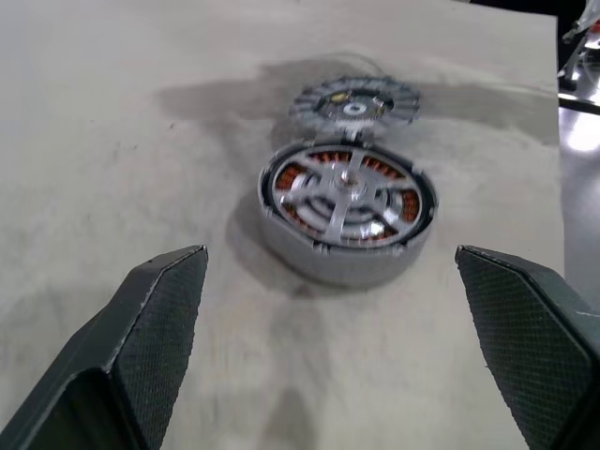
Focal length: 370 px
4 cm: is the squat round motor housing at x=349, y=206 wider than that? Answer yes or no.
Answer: Yes
